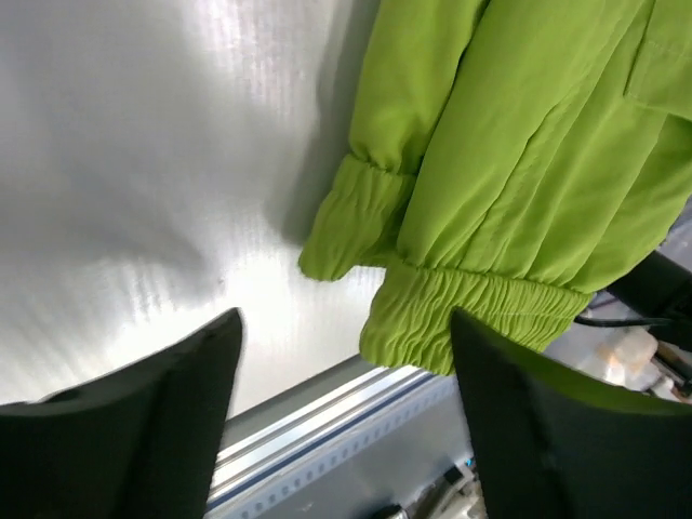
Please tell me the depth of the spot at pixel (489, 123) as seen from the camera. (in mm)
Approx. 121 millimetres.

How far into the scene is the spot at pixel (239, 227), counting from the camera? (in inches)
Approx. 5.5 inches.

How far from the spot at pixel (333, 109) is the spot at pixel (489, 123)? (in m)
Approx. 0.048 metres.

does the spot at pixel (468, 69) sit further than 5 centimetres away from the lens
Yes.

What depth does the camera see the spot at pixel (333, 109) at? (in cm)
Approx. 13.1 centimetres.

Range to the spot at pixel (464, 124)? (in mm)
Approx. 122 millimetres.

